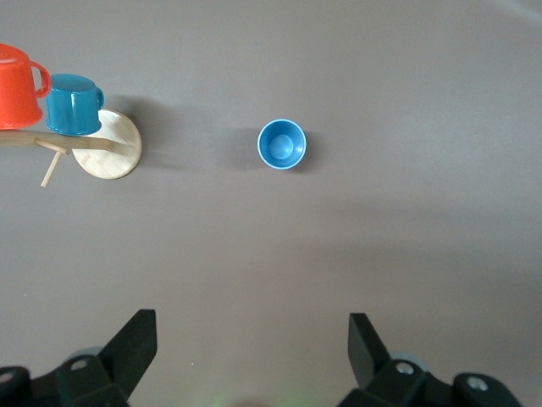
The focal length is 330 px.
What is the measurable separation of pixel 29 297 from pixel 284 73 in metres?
0.686

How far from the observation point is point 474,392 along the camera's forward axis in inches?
3.63

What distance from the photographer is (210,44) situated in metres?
0.598

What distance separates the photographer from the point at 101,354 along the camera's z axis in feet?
0.383

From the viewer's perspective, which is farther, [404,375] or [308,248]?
[308,248]

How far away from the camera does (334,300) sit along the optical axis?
0.674m

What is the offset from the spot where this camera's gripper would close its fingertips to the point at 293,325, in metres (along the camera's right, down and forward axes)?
(0.051, 0.183, 0.518)

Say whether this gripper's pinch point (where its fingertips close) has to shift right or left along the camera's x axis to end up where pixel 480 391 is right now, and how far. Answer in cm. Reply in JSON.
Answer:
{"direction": "right", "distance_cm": 6.9}

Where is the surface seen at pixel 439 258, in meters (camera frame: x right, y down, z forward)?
(0.334, 0.103, 0.660)

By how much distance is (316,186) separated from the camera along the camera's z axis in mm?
638

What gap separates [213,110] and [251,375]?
55.2 cm

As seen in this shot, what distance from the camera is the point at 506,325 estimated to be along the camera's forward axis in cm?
68.2

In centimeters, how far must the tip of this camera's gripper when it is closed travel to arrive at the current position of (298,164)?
49.3

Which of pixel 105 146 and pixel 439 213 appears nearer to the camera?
pixel 105 146

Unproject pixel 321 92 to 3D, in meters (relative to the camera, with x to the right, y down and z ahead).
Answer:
(0.089, -0.213, 0.611)

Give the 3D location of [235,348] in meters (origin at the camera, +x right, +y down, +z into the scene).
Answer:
(-0.082, 0.299, 0.691)

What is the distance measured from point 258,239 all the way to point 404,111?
1.216 feet

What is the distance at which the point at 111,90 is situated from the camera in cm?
61.1

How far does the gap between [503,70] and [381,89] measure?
0.228 meters

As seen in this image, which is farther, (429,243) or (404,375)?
(429,243)

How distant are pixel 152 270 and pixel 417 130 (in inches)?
23.25

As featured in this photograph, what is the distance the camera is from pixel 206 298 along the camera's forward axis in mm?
673

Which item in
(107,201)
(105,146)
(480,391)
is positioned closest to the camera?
(480,391)

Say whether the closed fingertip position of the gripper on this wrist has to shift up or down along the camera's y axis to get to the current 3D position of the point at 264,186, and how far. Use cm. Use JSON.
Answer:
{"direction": "up", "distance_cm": 10.1}

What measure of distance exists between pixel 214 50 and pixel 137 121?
19.7cm

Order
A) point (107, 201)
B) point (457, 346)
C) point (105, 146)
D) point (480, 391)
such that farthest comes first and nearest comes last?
point (457, 346) > point (107, 201) > point (105, 146) > point (480, 391)

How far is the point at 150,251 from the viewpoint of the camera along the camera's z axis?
25.94 inches
